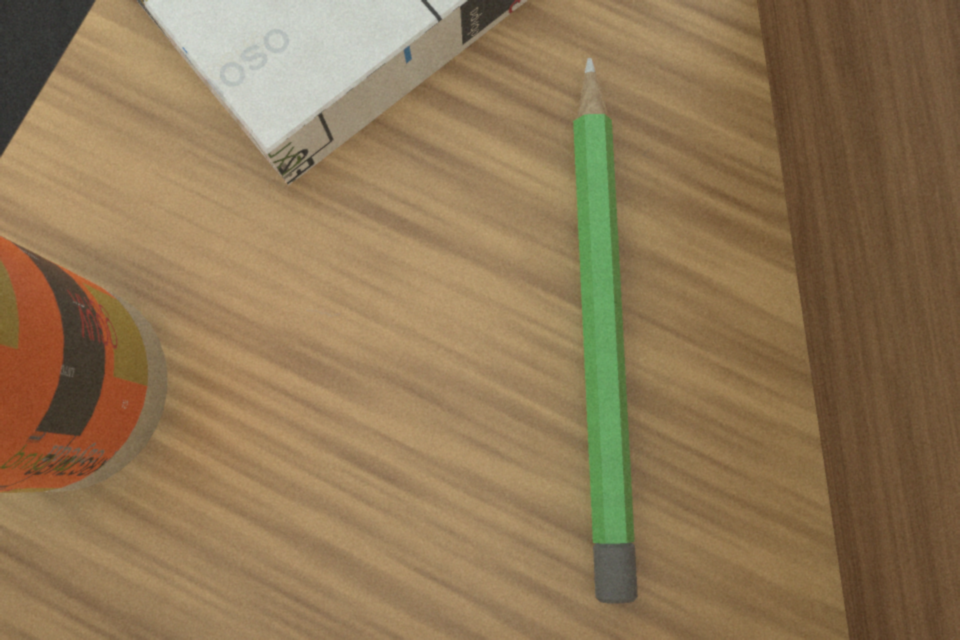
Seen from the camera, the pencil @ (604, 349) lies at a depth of 244 mm.
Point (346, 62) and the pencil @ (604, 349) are 97 mm apart.
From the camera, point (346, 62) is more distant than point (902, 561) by 34 mm.
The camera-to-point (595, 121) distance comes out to 254 mm.
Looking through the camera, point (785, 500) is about 247 mm away.
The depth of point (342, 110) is 246 mm.
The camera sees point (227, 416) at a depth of 252 mm.
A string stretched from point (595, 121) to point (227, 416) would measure 124 mm.
